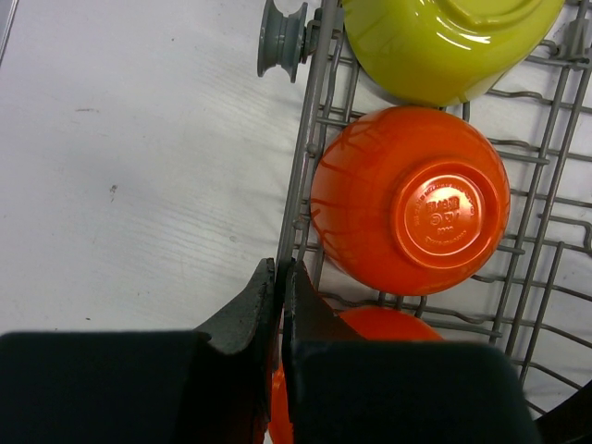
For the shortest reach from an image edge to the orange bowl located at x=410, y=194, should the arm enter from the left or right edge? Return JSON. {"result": "right"}
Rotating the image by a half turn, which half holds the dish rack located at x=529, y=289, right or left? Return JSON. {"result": "left"}
